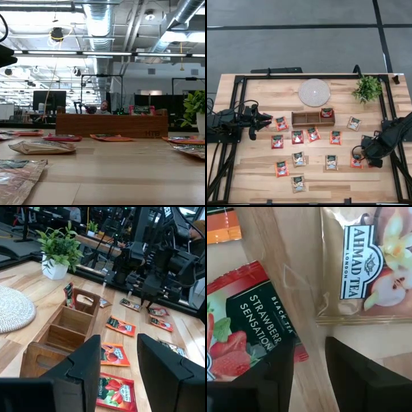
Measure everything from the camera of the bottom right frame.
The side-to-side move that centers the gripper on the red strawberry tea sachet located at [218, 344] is 5.0cm to the left.
